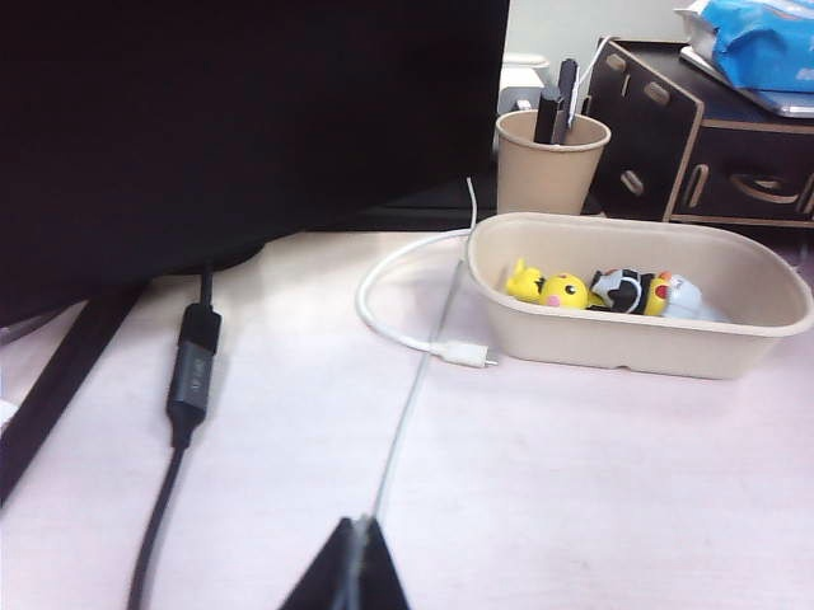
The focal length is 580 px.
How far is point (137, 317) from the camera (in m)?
0.35
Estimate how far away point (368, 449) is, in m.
0.28
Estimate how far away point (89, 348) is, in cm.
31.8
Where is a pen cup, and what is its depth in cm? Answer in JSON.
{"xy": [548, 159], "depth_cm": 36.5}
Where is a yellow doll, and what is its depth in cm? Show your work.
Location: (551, 290)
Edges: (510, 276), (588, 300)
Size in pixels = √((588 - 510)² + (300 - 276)²) = 82 px
Real size ≈ 4.9 cm
Depth = focal length · real size / size in pixels = 580 · 4.9 / 82 = 34.7 cm
